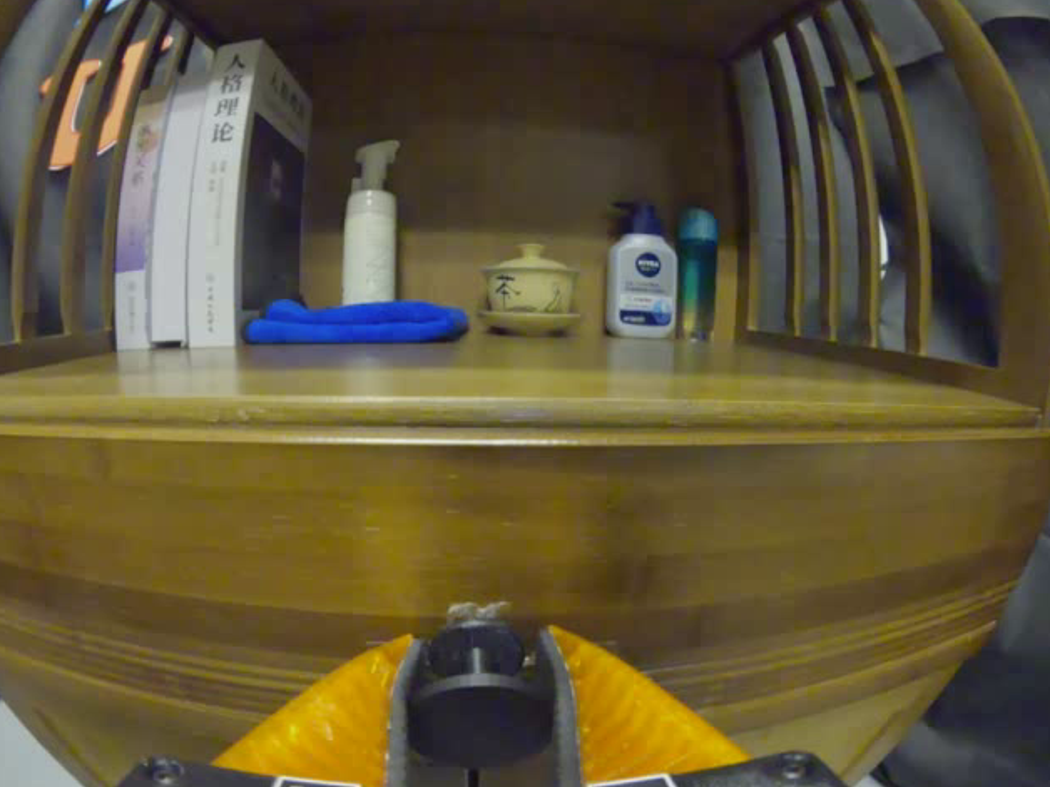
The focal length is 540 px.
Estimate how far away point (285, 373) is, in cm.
18.9
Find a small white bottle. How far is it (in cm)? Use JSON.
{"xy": [373, 208], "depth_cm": 40.6}
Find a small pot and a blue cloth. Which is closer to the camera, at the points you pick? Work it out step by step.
Small pot: pixel (529, 279), depth ≈ 39.4 cm
Blue cloth: pixel (373, 321), depth ≈ 33.9 cm
Compare the depths: 33.9 < 39.4
Closer to the camera: blue cloth
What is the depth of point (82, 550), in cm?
13.6
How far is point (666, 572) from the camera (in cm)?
14.5
